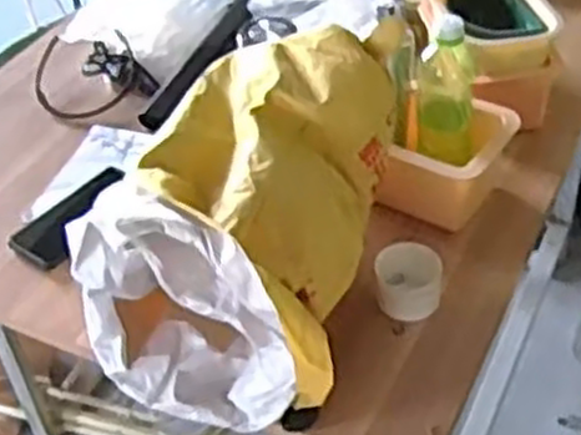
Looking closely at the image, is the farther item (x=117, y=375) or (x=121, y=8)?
(x=121, y=8)

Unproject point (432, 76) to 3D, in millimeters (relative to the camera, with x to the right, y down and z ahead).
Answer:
(151, -150, 981)

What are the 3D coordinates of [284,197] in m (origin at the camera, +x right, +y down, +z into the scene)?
(-0.005, -0.018, 0.813)

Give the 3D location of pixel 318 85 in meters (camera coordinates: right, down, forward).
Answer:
(0.027, -0.126, 0.876)

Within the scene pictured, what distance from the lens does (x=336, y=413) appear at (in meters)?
0.85

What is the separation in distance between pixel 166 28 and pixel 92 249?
1.928 feet

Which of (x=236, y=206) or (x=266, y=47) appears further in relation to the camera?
(x=266, y=47)

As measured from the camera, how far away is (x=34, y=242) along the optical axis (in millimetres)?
1062

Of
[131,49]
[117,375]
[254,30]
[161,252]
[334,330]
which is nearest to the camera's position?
[161,252]

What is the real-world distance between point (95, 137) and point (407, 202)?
0.43 meters

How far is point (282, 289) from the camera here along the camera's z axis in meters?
0.75

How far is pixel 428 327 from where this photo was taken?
0.92 m

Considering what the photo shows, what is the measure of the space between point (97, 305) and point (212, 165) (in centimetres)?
17.1

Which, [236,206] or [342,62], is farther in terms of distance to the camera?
[342,62]

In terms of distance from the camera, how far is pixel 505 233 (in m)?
1.00

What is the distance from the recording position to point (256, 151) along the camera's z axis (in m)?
0.83

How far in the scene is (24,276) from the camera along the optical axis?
3.375 ft

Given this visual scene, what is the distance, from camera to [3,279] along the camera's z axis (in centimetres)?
102.1

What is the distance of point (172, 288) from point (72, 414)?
907 mm

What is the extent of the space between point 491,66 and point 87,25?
0.59 m

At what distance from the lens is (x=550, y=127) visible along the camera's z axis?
1129 mm

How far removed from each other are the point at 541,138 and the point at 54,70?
0.67 meters

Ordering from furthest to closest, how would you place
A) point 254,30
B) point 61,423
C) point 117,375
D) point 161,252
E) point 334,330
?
point 61,423 → point 254,30 → point 334,330 → point 117,375 → point 161,252
